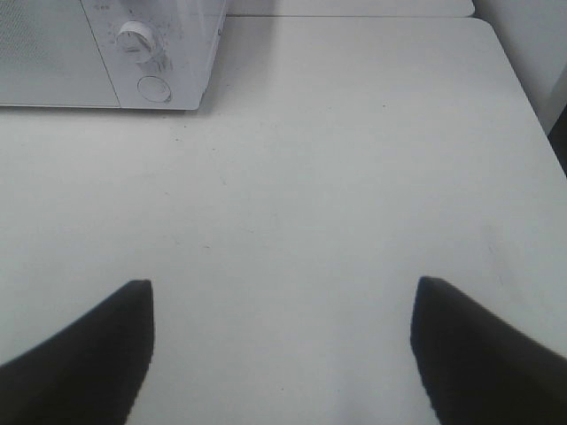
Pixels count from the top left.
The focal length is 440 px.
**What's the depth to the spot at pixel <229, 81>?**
roughly 58.7 centimeters

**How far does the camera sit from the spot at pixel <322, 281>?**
roughly 39.1 centimeters

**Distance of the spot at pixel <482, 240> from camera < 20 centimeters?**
no

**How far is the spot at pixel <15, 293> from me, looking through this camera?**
roughly 39.0 centimeters

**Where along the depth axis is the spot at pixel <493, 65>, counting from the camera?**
roughly 60.4 centimeters

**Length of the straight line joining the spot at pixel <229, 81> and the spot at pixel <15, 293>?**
roughly 34.9 centimeters

